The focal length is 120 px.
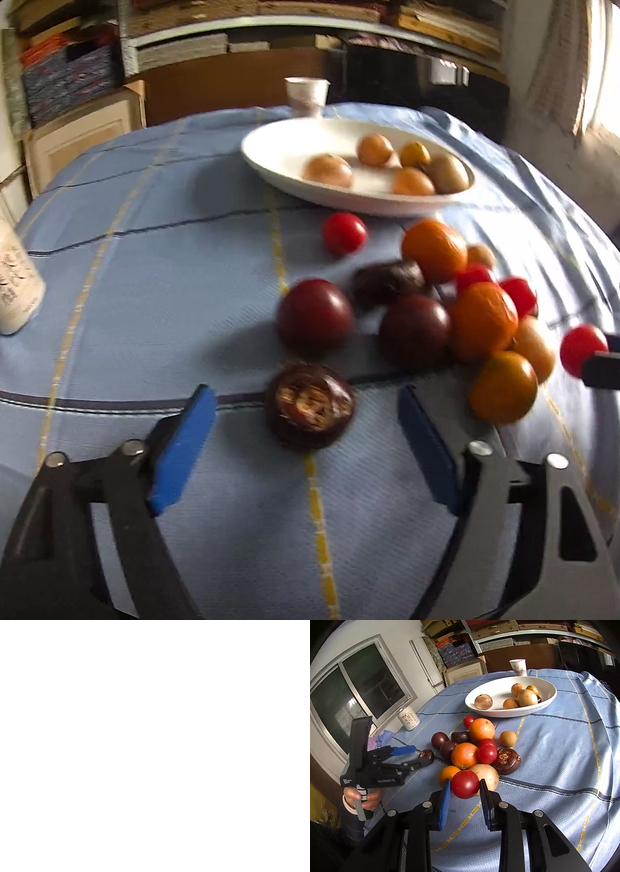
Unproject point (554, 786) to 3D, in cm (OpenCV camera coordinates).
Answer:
(11.5, 4.4, 11.9)

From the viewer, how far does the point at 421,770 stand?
24.2 cm

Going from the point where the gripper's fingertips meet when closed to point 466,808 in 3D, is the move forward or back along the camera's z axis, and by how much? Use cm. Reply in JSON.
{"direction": "forward", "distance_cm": 2.1}

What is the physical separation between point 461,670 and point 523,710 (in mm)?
1463

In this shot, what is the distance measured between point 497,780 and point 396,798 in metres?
0.203

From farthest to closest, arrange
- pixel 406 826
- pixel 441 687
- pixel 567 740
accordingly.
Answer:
1. pixel 441 687
2. pixel 567 740
3. pixel 406 826

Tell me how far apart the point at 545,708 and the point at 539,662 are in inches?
44.07

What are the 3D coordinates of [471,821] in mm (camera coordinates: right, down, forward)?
(7, 88, 133)

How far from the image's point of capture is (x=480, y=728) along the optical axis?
19.7 centimetres

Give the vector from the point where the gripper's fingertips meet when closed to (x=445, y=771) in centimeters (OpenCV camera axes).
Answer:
(-2.9, -0.9, 3.8)

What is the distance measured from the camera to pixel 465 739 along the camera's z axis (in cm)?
22.0

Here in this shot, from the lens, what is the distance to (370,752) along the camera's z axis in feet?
0.661

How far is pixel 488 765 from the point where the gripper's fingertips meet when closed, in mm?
44

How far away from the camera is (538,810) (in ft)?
0.211

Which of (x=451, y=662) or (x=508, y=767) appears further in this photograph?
(x=451, y=662)

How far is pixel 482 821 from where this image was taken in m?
0.129

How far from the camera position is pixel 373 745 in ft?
2.462

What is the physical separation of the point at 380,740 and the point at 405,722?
52.5 centimetres

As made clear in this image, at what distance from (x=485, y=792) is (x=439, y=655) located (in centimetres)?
196.2

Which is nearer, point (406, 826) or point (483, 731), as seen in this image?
point (406, 826)

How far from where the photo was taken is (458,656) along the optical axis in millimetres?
1251

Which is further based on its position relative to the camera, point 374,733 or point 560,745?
point 374,733

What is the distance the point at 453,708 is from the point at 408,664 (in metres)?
1.365

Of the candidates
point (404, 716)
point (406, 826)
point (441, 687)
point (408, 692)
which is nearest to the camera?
point (406, 826)

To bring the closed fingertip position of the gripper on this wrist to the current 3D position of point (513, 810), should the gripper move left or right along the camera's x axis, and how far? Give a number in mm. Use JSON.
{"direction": "right", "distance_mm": 31}

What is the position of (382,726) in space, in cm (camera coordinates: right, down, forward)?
(-93.5, -29.6, 108.7)

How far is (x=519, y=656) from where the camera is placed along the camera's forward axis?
84.5 centimetres
